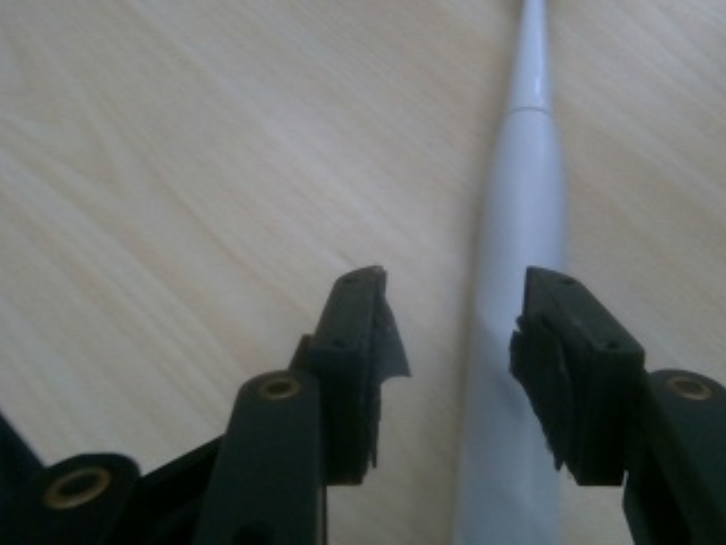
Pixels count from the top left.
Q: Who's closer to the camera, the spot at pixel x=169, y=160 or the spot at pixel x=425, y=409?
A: The spot at pixel x=425, y=409 is closer.
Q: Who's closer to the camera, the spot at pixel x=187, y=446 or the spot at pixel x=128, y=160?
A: The spot at pixel x=187, y=446 is closer.
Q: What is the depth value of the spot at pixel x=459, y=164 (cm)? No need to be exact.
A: It's roughly 16 centimeters from the lens.
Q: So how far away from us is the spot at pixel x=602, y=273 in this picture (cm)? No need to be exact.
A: It's about 15 centimeters away.
